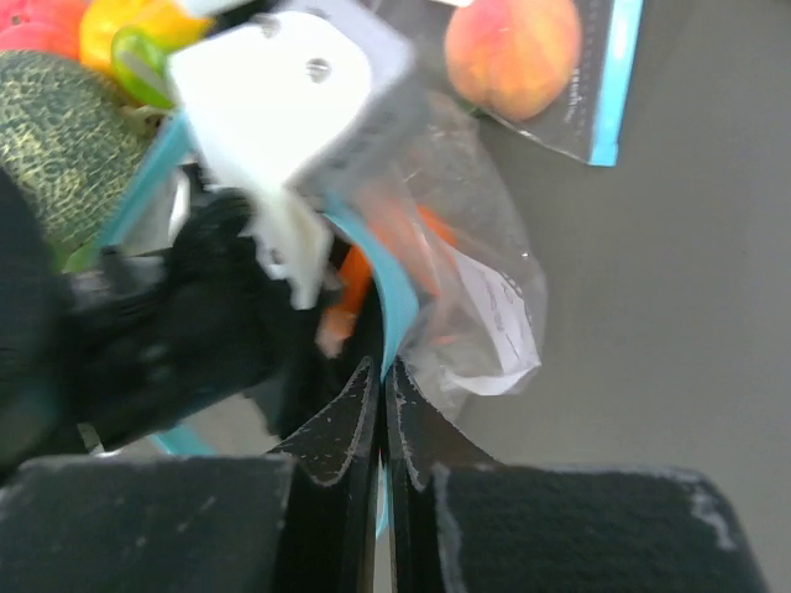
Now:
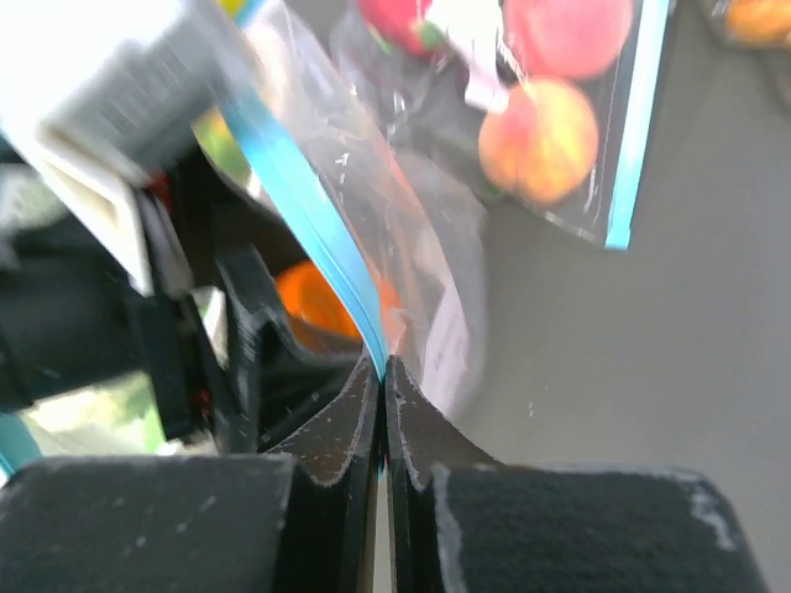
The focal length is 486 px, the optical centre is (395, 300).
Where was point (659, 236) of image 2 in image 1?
[650, 150]
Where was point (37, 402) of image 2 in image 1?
moved
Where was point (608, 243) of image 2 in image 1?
[593, 163]
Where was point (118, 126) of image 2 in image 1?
moved
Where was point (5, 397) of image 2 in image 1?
moved
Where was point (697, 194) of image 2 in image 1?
[694, 100]
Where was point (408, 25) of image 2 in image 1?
out of view
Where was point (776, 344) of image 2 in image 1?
[779, 264]
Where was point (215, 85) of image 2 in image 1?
moved
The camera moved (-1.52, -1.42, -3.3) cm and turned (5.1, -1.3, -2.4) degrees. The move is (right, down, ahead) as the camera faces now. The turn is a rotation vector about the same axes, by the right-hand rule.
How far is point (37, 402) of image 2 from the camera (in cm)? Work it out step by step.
Match in image 1: it moved, so can't triangulate
Estimated depth ≈ 14.3 cm
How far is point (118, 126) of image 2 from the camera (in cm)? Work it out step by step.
Match in image 1: it moved, so can't triangulate
Estimated depth ≈ 9.6 cm
